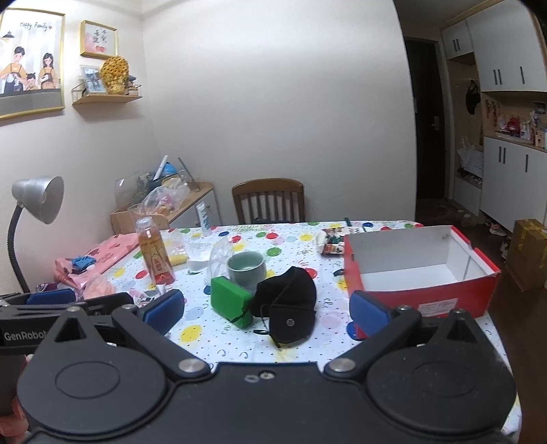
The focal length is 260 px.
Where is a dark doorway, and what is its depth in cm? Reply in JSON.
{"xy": [431, 120], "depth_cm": 243.0}
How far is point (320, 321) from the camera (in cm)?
45.5
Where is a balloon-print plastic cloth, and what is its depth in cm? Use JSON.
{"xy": [301, 239], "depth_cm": 78.6}
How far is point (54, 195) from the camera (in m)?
0.52
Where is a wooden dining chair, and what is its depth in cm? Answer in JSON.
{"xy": [268, 200], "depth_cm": 156.5}
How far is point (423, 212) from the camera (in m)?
2.54
